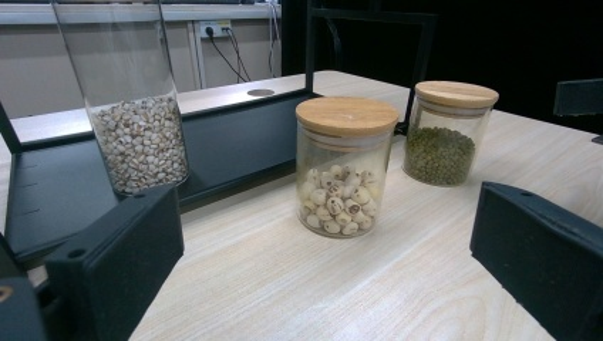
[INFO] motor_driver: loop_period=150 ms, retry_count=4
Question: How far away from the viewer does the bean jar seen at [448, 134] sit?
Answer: ~0.274 m.

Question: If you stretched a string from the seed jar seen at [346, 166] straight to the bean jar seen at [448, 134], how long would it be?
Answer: ~0.130 m.

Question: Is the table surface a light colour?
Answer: Yes, it is.

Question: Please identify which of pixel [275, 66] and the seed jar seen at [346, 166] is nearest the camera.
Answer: The seed jar seen at [346, 166].

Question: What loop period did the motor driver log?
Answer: The logged loop period was 150 ms.

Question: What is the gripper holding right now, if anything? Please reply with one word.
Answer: Nothing

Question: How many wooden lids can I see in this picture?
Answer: Two wooden lids.

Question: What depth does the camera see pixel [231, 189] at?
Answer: ~0.283 m.

